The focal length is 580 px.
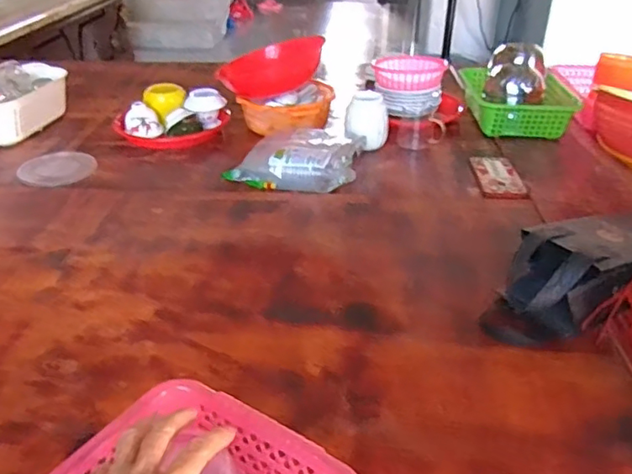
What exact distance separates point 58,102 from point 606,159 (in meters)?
1.210

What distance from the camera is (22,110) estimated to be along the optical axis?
1.258m

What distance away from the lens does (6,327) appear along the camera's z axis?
0.714 metres

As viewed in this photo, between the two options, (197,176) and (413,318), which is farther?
(197,176)

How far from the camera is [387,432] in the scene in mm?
577

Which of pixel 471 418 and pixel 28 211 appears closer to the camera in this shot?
pixel 471 418

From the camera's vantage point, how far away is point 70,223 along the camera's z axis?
3.062ft

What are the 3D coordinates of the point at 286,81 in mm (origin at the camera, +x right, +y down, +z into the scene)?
(-66, -341, 1267)

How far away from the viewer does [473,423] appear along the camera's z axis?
58.3 centimetres

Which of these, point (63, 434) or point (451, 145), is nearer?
point (63, 434)

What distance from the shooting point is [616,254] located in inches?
27.52

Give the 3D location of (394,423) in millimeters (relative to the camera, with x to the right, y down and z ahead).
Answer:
(79, 187, 586)

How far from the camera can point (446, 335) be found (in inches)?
27.51

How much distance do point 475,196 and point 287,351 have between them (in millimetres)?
499

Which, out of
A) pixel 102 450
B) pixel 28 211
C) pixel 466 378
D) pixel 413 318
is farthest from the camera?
pixel 28 211

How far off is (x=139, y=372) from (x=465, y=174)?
0.704 metres

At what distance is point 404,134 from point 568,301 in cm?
60.6

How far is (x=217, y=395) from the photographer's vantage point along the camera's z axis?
1.694 ft

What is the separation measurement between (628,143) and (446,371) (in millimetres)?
664

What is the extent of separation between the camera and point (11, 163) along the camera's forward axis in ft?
3.836

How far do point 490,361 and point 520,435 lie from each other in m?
0.107

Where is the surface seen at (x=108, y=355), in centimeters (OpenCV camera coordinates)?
(-24.0, 13.7, 66.4)

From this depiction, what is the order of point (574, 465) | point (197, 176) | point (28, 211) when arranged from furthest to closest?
point (197, 176) → point (28, 211) → point (574, 465)
